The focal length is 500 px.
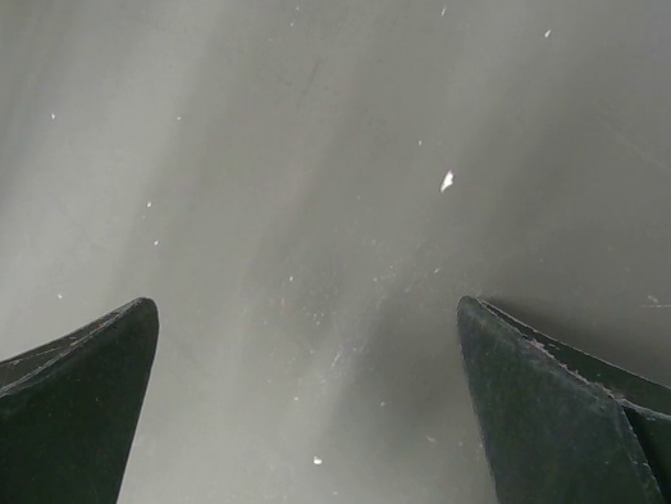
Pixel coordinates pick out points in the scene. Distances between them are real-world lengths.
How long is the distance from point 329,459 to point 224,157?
0.434ft

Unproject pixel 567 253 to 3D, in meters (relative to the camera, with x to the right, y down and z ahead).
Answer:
(0.064, 0.000, 0.140)

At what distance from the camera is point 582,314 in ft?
0.448

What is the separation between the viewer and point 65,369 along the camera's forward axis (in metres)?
0.092

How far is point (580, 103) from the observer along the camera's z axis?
142mm

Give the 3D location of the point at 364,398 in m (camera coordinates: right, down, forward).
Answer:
(0.010, 0.049, 0.171)

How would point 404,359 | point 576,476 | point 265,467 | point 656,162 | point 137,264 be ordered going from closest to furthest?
point 576,476, point 656,162, point 404,359, point 265,467, point 137,264

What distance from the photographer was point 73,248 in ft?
0.940

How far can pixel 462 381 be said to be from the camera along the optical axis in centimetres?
15.3

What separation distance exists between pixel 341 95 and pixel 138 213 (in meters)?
0.128

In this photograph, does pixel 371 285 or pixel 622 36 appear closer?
pixel 622 36

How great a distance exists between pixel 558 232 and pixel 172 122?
0.616 feet

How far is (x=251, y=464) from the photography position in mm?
195

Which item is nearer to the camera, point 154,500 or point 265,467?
point 265,467

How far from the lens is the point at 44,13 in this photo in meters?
0.344

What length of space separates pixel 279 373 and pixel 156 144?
0.136 meters

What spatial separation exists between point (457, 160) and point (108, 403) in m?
0.120

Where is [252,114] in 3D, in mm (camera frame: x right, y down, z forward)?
(-36, -59, 215)

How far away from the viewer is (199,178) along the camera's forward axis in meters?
0.230

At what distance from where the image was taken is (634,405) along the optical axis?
0.074m

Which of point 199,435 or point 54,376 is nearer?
point 54,376

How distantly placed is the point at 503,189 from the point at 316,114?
0.263 ft

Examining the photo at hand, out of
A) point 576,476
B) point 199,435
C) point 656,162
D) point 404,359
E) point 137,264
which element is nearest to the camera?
point 576,476
